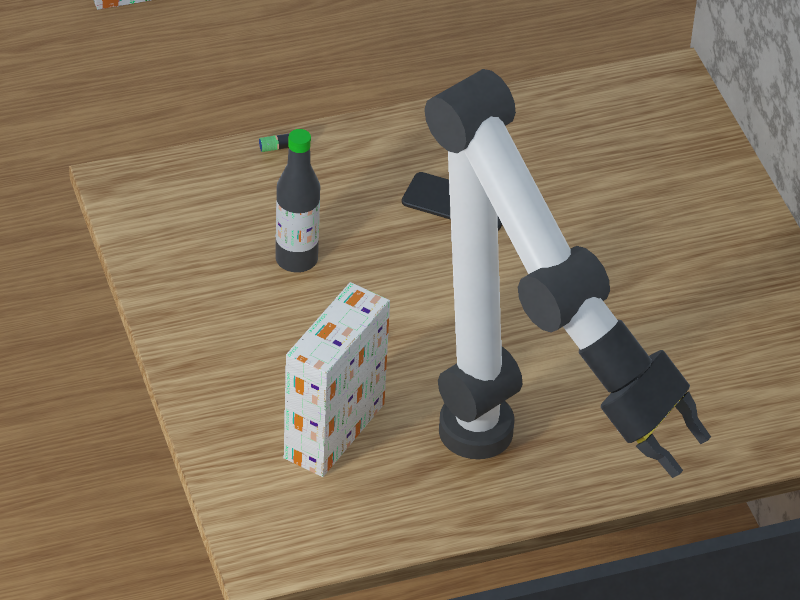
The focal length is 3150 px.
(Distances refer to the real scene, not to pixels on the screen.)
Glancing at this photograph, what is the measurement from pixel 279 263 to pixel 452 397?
411 mm

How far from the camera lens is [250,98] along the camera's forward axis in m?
5.571

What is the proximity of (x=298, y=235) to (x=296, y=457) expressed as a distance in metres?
0.363

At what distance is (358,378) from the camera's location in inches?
161.91

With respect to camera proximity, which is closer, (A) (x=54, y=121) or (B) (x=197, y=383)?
(B) (x=197, y=383)

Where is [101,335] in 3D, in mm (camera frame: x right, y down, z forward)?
(-488, 58, 5152)

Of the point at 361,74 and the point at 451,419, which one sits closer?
the point at 451,419

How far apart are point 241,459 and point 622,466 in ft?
1.656

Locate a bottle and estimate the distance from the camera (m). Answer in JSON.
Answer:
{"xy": [298, 208], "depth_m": 4.322}

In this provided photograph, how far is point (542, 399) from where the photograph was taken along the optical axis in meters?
4.260

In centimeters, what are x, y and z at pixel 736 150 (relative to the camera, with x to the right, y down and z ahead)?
(49.4, -21.9, 462.4)

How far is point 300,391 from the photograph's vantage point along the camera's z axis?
159.67 inches

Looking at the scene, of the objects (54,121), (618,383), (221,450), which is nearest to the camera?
(618,383)

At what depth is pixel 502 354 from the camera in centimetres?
412.6

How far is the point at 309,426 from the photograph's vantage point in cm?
409.2

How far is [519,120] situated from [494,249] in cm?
70.7

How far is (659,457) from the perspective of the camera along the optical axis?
3.795 meters

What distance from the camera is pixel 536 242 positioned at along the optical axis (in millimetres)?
3790
